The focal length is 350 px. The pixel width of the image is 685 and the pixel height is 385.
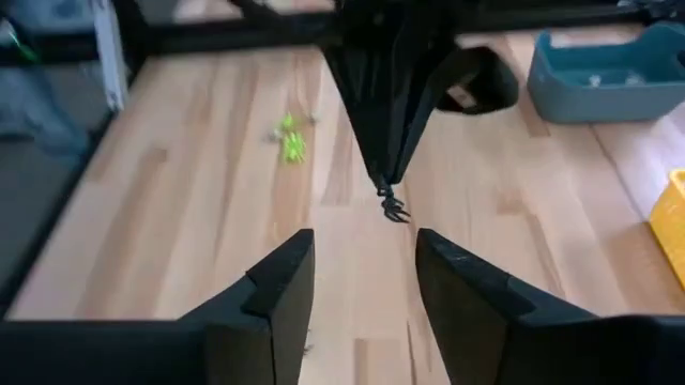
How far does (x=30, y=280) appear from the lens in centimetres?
33.7

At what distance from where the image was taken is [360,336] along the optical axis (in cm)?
28.1

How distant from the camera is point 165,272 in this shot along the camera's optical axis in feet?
1.080

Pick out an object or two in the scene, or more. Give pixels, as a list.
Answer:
- hanging spider [393,203]

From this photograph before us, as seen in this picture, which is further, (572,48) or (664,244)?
(572,48)

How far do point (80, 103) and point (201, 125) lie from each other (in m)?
0.202

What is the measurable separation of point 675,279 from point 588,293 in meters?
0.073

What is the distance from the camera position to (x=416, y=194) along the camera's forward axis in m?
0.353

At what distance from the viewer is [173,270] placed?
0.330 meters

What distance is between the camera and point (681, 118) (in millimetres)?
377

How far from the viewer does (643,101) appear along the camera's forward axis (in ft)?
1.148

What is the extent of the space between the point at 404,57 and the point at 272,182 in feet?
0.822

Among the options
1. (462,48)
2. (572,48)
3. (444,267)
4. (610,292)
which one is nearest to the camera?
(444,267)

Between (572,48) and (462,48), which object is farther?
(572,48)

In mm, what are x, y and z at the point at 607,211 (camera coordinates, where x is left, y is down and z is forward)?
(-250, 20, 323)

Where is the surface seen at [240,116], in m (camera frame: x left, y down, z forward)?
(0.127, -0.095, 0.444)

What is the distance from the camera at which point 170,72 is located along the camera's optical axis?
0.515 metres

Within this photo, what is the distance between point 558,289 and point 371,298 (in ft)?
0.508
